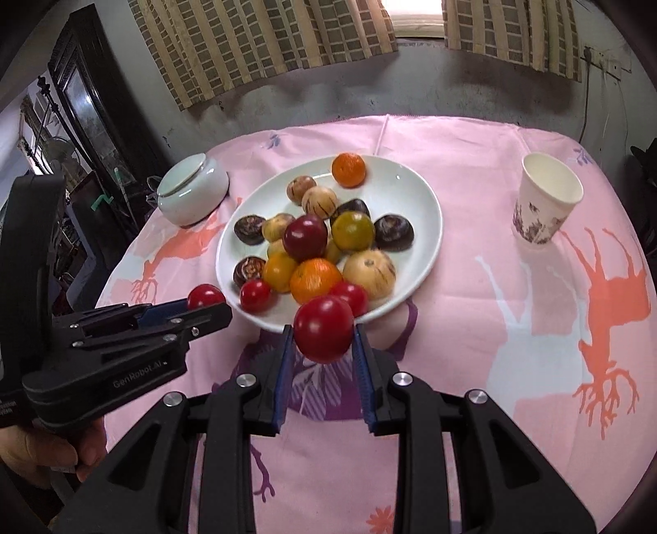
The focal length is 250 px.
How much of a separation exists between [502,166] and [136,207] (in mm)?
1681

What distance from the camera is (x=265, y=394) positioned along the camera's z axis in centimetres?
7.2

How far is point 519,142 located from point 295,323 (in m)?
0.430

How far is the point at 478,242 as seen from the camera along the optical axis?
229 millimetres

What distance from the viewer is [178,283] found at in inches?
12.52

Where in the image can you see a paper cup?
[544,206]

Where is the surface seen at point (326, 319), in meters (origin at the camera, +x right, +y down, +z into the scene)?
(0.001, 0.023, 0.111)

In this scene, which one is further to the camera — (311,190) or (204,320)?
(311,190)

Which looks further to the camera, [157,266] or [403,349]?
[157,266]

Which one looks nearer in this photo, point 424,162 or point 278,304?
point 278,304

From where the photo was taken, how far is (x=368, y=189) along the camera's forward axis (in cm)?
31.2

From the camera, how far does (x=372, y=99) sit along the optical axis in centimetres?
74.8

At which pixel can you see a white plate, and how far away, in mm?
(415,193), 265 mm

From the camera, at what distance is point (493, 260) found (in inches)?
8.36

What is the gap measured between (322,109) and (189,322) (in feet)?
3.114

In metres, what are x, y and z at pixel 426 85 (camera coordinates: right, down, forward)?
(0.344, -0.621, 0.638)

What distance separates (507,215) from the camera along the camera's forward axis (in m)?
0.233

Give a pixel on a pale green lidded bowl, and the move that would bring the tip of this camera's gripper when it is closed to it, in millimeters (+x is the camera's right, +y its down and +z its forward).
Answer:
[193,191], offset (-212, -160, 222)

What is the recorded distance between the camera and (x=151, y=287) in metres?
0.333

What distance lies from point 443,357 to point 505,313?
7.2 centimetres
